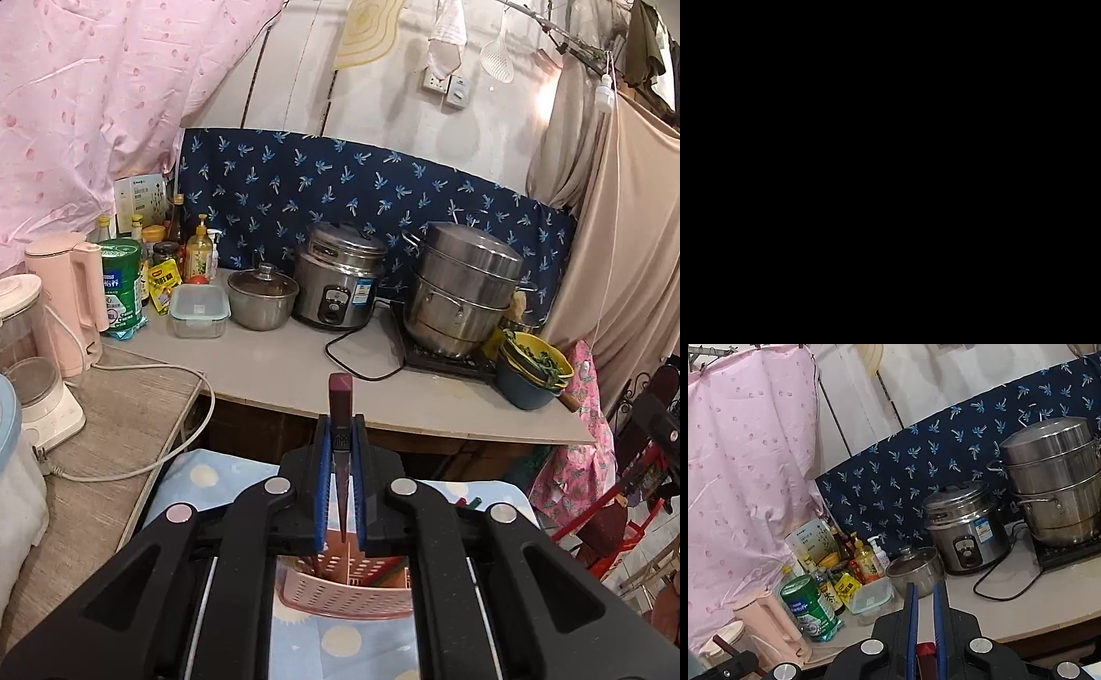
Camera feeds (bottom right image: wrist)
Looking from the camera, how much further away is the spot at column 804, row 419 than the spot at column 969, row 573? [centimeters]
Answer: 31.8 cm
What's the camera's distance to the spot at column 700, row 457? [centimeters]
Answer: 77.6 cm
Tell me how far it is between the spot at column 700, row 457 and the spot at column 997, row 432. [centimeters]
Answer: 105.4 cm
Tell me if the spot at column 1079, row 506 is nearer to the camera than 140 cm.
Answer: Yes
